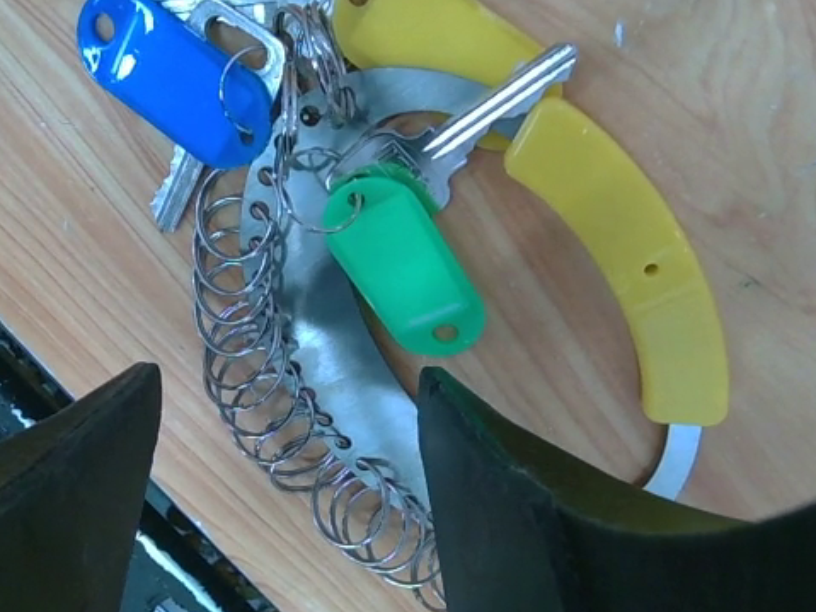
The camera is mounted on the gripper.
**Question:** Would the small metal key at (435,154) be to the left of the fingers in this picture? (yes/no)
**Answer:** No

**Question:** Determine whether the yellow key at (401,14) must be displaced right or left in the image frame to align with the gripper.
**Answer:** left

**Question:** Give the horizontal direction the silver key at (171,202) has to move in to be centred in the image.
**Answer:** right

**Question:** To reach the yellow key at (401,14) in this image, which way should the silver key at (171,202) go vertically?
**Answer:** up

